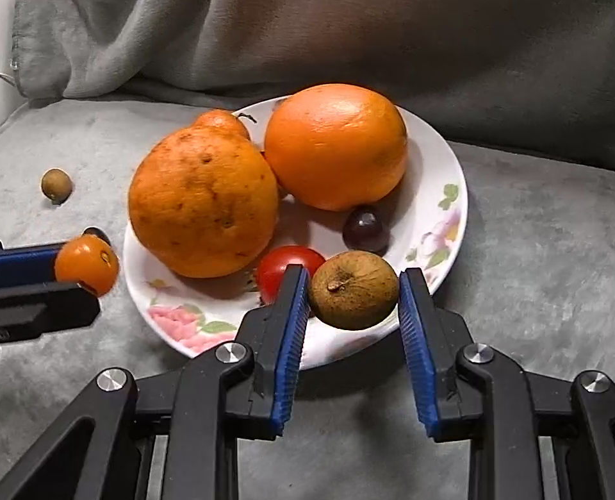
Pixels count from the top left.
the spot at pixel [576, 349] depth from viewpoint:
0.143 m
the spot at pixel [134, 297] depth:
0.175 m
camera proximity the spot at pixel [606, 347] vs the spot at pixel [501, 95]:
The spot at pixel [606, 347]
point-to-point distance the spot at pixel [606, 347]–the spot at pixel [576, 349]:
0.016 m
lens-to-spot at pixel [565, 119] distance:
0.184 m
